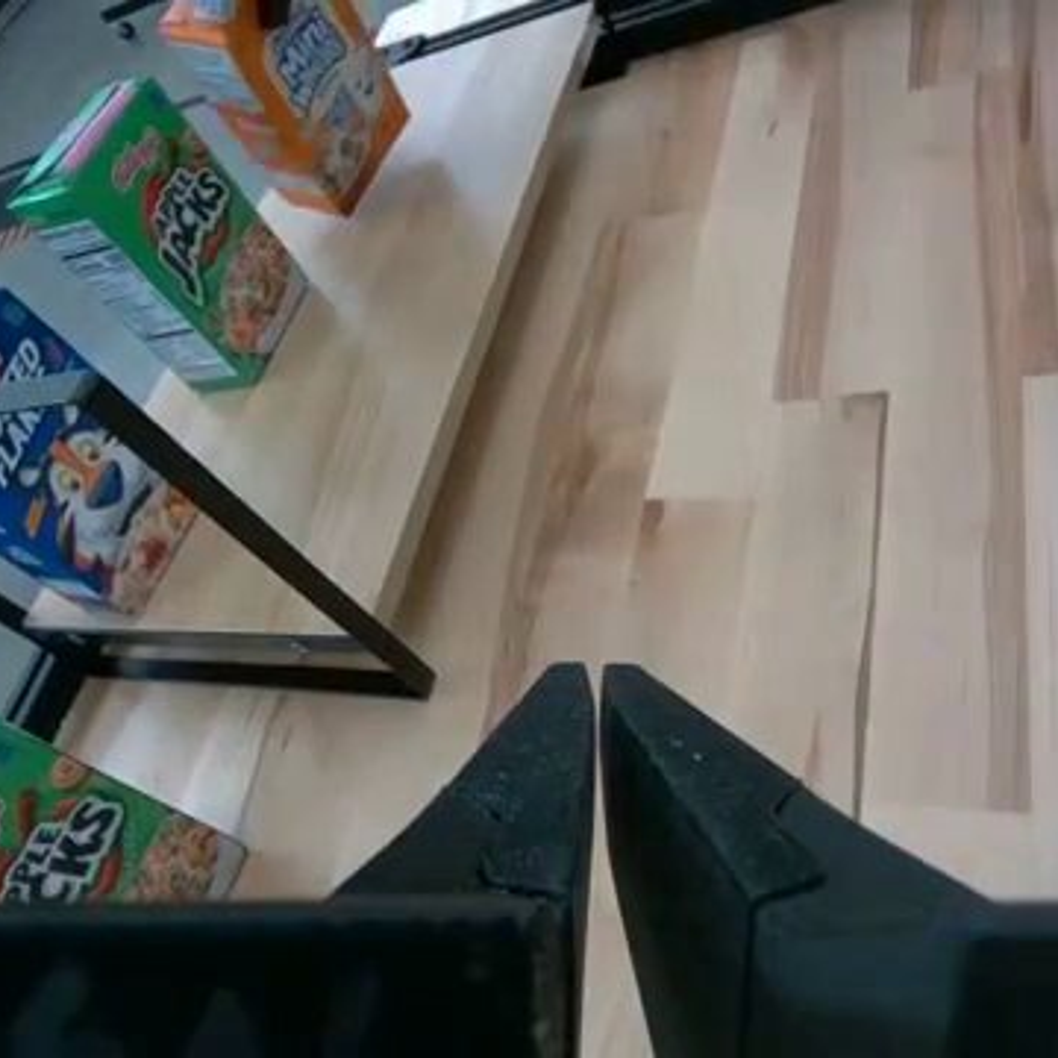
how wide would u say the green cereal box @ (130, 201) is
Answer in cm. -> About 8.2 cm.
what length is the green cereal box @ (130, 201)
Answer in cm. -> About 12.5 cm.
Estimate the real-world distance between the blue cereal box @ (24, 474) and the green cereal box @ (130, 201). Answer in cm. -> About 12.6 cm.
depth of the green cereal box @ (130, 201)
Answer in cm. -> About 39.3 cm.
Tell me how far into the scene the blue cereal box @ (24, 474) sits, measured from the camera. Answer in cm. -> About 34.9 cm.
